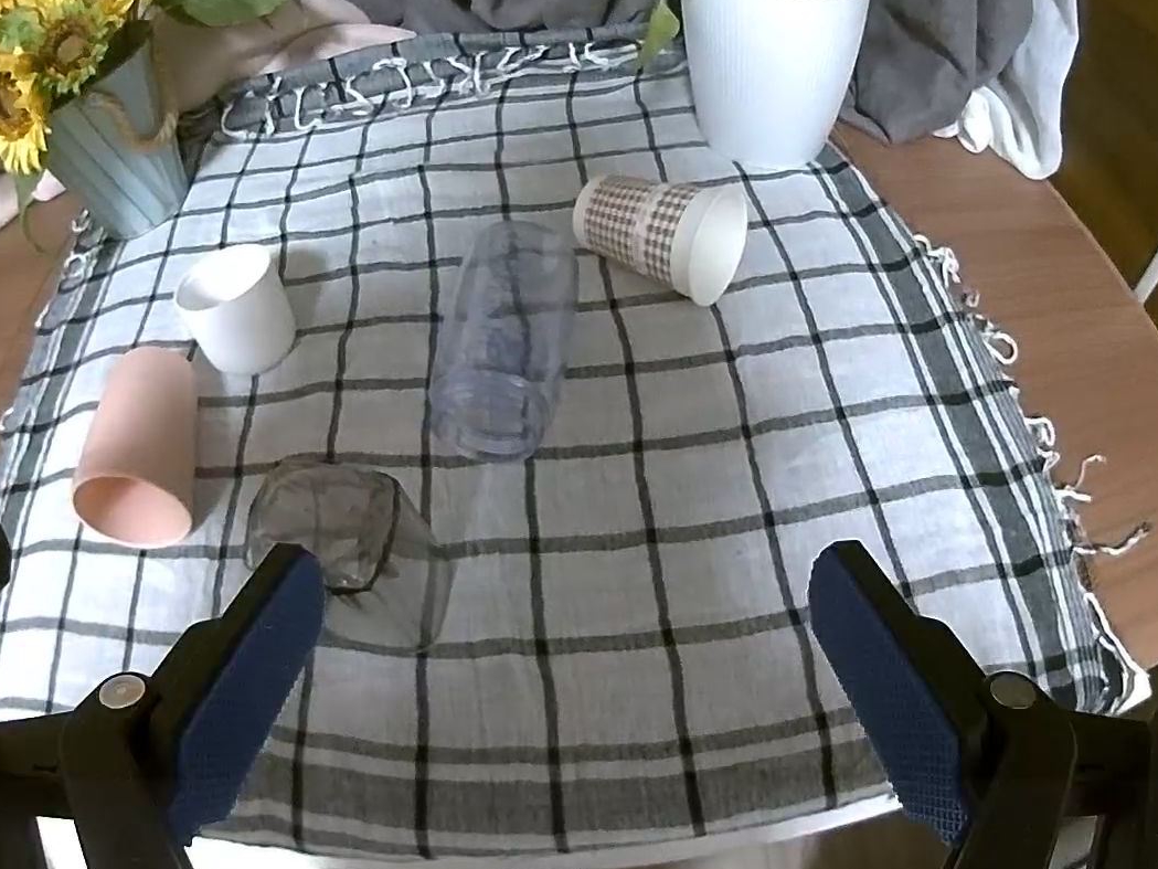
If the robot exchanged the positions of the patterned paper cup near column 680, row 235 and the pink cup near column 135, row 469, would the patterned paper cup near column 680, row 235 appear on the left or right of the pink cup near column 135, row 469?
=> Left.
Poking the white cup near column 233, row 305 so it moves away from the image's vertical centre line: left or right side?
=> Right.
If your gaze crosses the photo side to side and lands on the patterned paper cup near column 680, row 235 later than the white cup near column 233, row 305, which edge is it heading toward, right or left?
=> Right.
